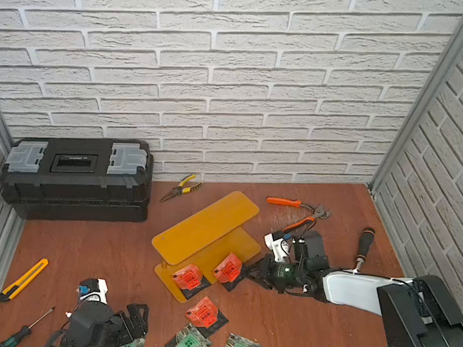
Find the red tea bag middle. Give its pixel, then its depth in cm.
(204, 316), 93.3 cm
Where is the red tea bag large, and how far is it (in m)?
(188, 279), 0.988 m
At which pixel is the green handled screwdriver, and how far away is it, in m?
(7, 343), 0.865 m
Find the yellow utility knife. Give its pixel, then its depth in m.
(14, 288), 0.969 m
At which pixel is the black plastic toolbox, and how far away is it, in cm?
(42, 180), 100.0 cm
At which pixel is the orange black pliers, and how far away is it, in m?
(319, 212), 1.148 m
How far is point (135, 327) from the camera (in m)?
0.730
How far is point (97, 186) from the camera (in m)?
0.997
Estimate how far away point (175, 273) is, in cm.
100.0
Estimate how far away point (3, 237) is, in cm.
114.2
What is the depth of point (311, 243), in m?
0.780
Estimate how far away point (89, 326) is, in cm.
59.1
